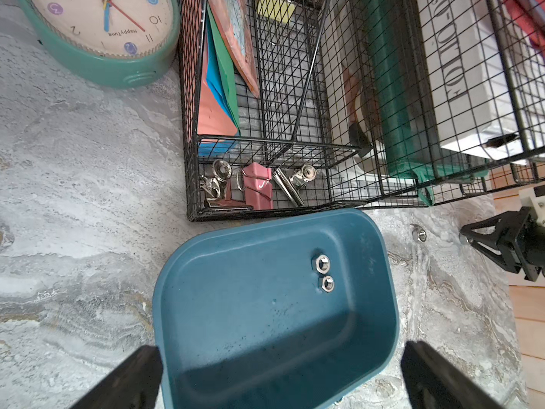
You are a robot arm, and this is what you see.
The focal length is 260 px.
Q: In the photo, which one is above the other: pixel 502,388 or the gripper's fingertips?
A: The gripper's fingertips.
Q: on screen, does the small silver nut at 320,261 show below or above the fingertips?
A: Above.
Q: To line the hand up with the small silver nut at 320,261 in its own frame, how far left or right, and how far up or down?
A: 4.8 centimeters right; 11.5 centimeters down.
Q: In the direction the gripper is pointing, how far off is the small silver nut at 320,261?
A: 19.4 centimeters.
